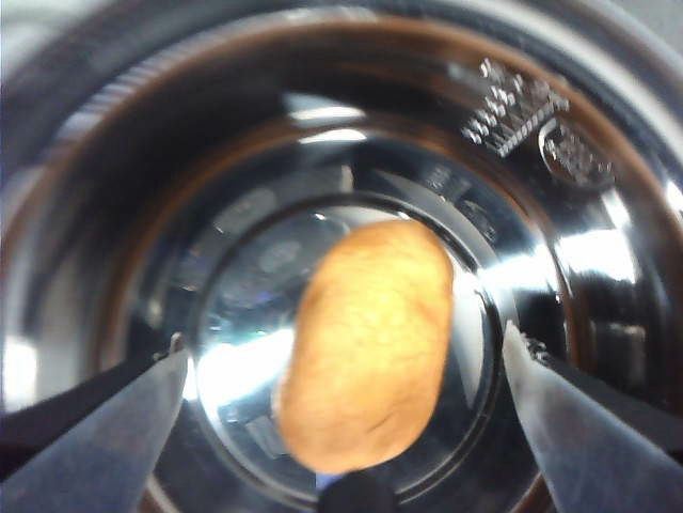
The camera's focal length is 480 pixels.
**Question:** is the potato seen at <368, 342> over 30 mm wide
Reply YES or NO.
**Answer:** YES

**Question:** Need to know how long the potato seen at <368, 342> is before moving on.
**Answer:** Approximately 82 mm

**Question:** Checking: how far is the steamer seen at <555, 247> from the potato seen at <368, 342>?
**Answer:** Approximately 85 mm

